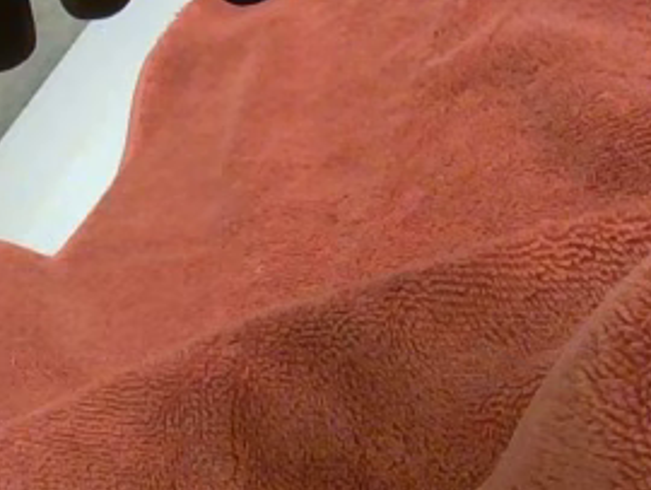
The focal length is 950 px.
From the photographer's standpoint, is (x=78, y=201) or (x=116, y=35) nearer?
(x=78, y=201)

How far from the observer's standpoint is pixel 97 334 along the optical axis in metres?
0.36

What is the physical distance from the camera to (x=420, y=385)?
218 millimetres

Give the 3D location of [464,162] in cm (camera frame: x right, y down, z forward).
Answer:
(4.1, -2.4, 29.3)

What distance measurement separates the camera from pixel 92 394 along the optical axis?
26.2 centimetres

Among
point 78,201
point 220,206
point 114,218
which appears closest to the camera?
point 220,206

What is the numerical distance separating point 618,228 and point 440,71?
152 mm

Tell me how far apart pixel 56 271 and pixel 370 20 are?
17.4 centimetres

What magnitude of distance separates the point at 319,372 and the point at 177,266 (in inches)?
5.67

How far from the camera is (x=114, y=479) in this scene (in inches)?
9.84

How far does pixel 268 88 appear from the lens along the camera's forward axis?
1.338 feet

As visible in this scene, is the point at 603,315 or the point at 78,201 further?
the point at 78,201

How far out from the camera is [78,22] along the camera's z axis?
29.58 inches

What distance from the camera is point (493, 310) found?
0.683 feet

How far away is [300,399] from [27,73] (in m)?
0.56

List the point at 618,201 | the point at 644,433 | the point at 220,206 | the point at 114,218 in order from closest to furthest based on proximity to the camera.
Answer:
the point at 644,433
the point at 618,201
the point at 220,206
the point at 114,218

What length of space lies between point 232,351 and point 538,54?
13.3 centimetres

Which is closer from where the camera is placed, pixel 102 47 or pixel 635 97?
pixel 635 97

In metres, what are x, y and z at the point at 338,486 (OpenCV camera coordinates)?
(0.003, 0.058, 0.224)

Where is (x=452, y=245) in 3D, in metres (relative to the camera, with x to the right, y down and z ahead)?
(0.035, 0.000, 0.271)

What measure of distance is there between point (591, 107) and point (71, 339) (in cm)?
20.7

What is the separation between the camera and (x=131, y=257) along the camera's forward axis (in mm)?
393

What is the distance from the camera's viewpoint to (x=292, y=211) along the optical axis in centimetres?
33.6
